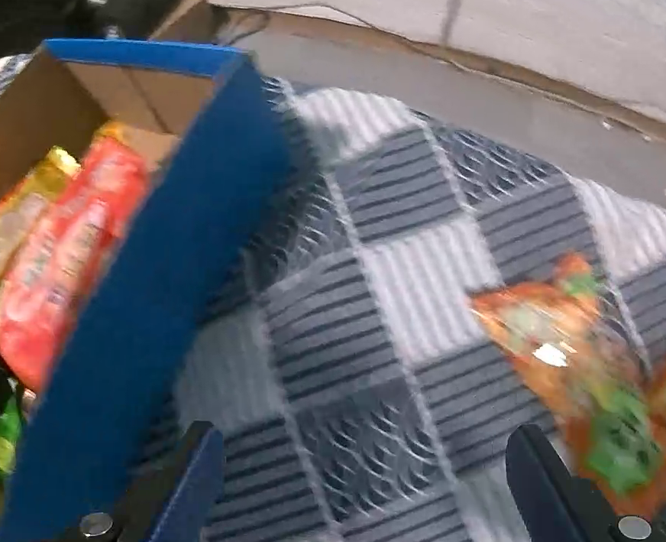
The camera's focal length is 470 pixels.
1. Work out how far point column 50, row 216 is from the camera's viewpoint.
Looks like 9.5 inches.
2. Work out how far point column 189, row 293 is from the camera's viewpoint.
Looks like 10.7 inches.
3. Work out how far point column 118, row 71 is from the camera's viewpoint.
Looks like 12.2 inches.
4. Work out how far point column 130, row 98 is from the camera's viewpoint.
Looks like 13.5 inches.
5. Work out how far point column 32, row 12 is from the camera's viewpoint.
Looks like 28.0 inches.
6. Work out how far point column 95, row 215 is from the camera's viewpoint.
Looks like 8.9 inches.
